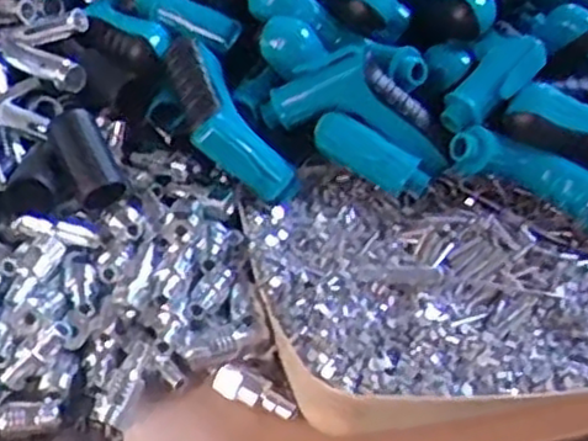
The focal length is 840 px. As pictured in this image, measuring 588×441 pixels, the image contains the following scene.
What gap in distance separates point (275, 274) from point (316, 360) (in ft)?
0.29

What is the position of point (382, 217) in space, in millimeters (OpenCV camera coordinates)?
(62, -2, 585)

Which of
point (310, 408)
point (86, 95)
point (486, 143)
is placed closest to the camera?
point (310, 408)

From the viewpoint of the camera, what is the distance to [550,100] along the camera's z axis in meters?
0.62

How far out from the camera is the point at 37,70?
0.65m

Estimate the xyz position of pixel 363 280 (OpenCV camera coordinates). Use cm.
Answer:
(4.4, 3.8, 53.7)

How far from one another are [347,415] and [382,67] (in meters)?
0.27

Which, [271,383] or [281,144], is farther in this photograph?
[281,144]

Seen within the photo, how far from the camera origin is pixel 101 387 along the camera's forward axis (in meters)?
0.52

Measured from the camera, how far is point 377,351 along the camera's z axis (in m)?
0.49

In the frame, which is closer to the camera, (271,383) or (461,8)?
(271,383)

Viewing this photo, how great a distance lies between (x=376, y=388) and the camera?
1.574ft

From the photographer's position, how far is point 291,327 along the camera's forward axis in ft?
1.68

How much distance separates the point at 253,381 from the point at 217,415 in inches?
1.18

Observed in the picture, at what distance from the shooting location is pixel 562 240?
610 mm

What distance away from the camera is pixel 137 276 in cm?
52.5

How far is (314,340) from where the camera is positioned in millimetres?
502

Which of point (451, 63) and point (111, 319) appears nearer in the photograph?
point (111, 319)

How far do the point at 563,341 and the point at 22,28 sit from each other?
477 mm

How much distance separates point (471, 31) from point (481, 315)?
26.6 cm

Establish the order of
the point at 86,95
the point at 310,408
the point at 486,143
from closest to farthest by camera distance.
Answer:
the point at 310,408, the point at 486,143, the point at 86,95

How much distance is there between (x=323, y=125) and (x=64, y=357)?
0.791ft

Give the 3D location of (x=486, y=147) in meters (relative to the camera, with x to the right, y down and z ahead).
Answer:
(0.142, -0.054, 0.615)
